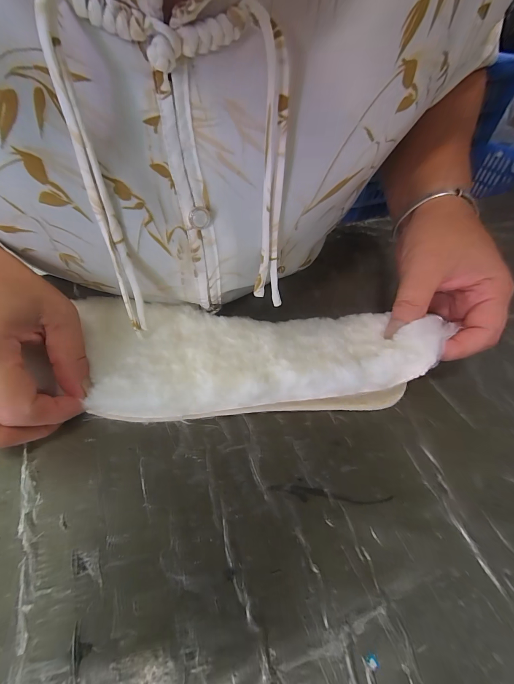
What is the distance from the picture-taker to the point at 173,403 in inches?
7.16

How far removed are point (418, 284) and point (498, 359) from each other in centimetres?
11.3

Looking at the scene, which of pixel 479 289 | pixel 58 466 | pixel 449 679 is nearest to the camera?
pixel 449 679

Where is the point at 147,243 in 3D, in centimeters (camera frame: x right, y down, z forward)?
(-6.4, -5.7, 17.0)

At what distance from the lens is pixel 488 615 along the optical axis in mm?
150

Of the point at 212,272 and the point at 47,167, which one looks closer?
the point at 47,167

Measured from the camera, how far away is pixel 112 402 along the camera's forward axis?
0.18m

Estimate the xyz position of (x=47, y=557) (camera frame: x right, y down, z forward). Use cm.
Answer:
(-10.5, 10.8, 13.9)

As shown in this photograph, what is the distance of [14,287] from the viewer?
15.9 centimetres

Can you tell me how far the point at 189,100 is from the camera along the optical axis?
0.16m

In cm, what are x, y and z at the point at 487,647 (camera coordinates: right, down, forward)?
(10.4, 14.0, 14.2)

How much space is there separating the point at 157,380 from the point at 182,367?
1.9cm

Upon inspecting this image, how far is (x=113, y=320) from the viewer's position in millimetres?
216

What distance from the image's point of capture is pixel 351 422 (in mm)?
209

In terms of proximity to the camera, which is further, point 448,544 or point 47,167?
point 448,544

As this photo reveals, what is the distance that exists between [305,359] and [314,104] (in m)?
0.15

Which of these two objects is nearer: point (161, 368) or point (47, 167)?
point (47, 167)

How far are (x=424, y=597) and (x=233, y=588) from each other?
94 millimetres

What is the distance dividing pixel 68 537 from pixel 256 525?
0.322ft

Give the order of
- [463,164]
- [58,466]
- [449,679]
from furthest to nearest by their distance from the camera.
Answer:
[463,164], [58,466], [449,679]

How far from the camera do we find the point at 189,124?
0.542 ft

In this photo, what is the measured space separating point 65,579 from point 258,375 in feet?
0.47

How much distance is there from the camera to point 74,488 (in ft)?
0.53
